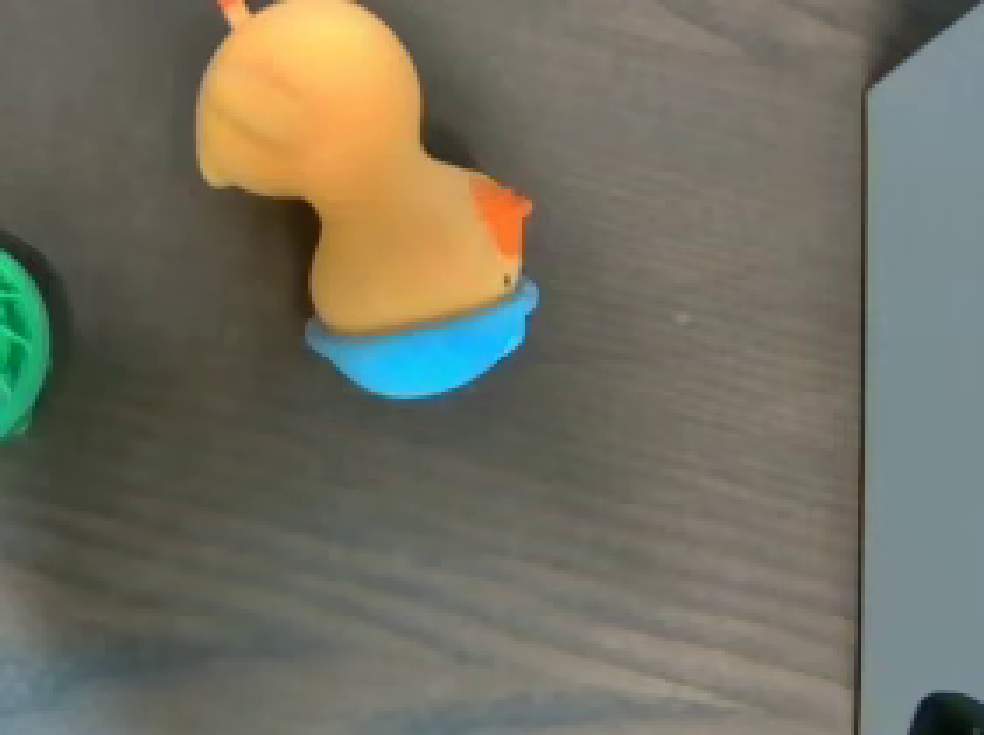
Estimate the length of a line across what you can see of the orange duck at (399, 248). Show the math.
Physical size ≈ 9.6 cm
Edge pixels: (227, 32), (493, 366)
Size in pixels = √((493 - 227)² + (366 - 32)²) = 427 px
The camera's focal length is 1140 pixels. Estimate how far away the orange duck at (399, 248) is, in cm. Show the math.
Depth = focal length · physical size / size in pixels = 1140 · 9.6 / 427 = 25.6 cm
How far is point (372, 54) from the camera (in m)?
0.255
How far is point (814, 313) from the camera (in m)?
0.313
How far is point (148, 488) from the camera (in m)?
0.272
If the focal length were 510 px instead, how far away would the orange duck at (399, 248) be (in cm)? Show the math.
Depth = focal length · physical size / size in pixels = 510 · 9.6 / 427 = 11.5 cm
